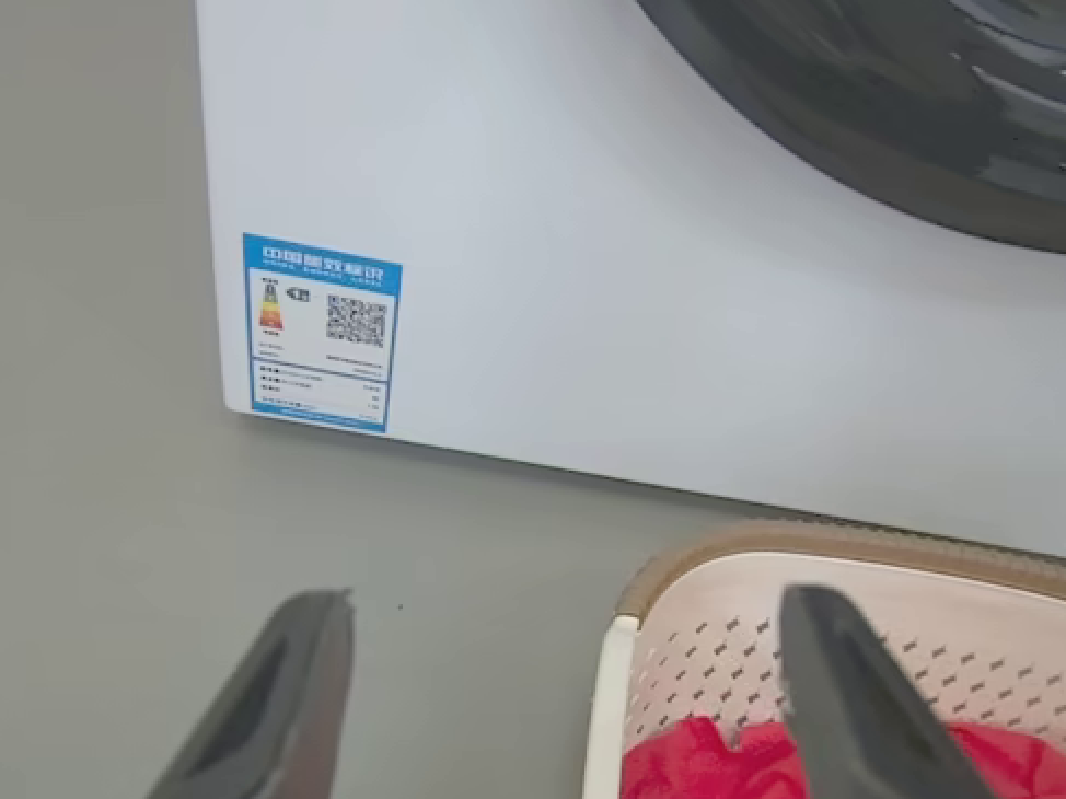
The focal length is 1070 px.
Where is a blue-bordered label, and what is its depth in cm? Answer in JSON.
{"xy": [318, 290], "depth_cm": 53.1}
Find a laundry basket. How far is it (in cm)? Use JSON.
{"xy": [1049, 651], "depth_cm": 46.2}
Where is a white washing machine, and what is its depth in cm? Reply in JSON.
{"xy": [999, 125], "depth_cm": 39.4}
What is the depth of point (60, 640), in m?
0.493
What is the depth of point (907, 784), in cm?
8.2
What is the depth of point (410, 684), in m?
0.522
